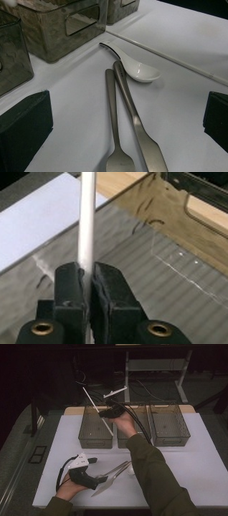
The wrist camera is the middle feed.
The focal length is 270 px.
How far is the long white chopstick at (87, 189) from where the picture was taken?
11.3 centimetres
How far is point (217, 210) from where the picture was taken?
28.6 centimetres
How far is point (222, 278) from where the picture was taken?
29.8 centimetres
